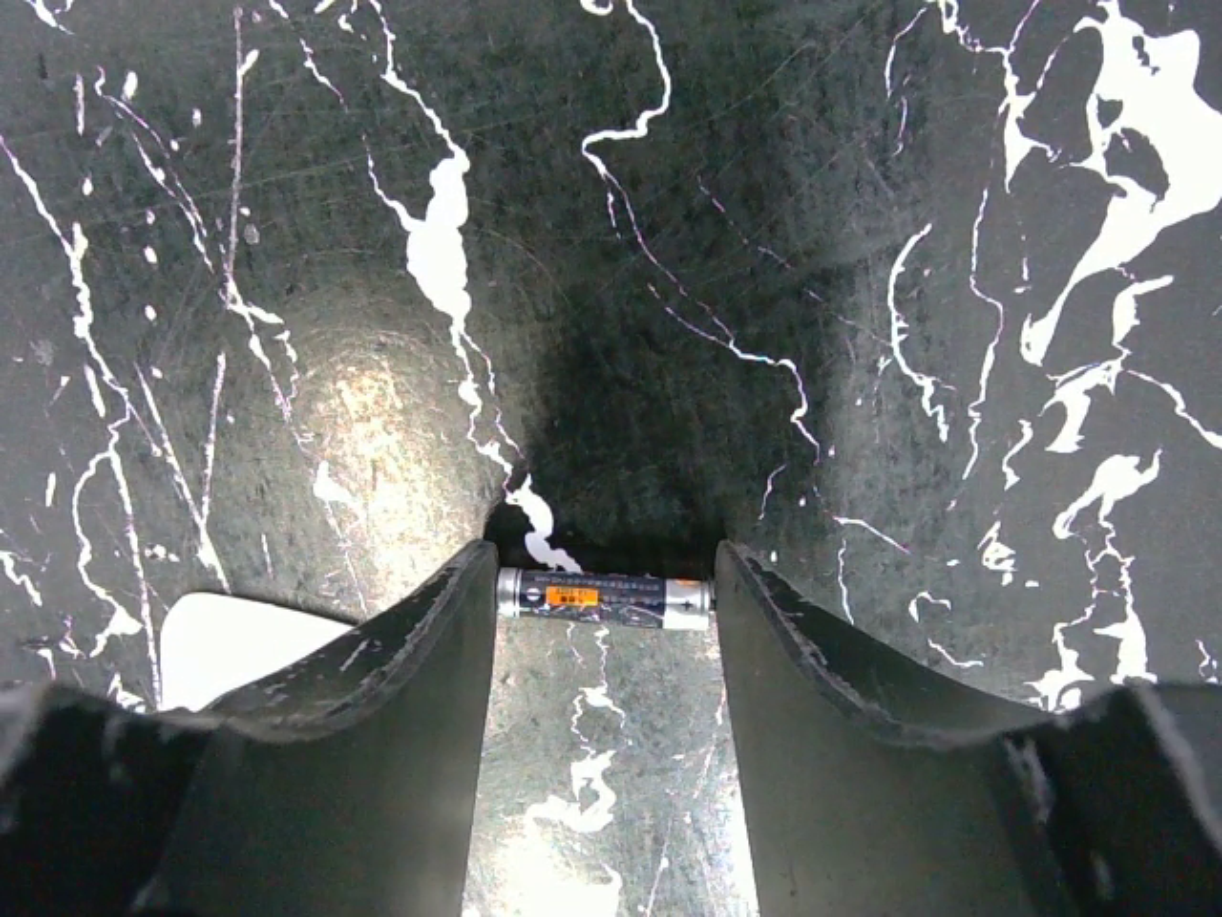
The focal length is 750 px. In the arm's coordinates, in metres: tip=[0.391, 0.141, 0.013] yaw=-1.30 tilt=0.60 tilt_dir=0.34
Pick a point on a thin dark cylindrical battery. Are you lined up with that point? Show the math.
Thin dark cylindrical battery: pixel (604, 597)
Going straight down, the gripper lands at: (609, 564)
Offset right in the image ≈ -0.002 m
Offset up in the image ≈ -0.006 m
Image right, in the arm's axes = (cos(yaw), sin(yaw)) = (cos(-1.30), sin(-1.30)) = (0.267, -0.964)
Image up, in the arm's axes = (-sin(yaw), cos(yaw)) = (0.964, 0.267)
Move = offset right * image right + offset up * image up = -0.002 * (0.267, -0.964) + (-0.006) * (0.964, 0.267) = (-0.006, 0.000) m
Goal = tip + move = (0.391, 0.141) + (-0.006, 0.000) = (0.385, 0.141) m
Length of the move = sqrt((-0.006)^2 + 0.000^2) = 0.006 m
Lined up (within 0.02 m)? 0.006 < 0.02, so yes
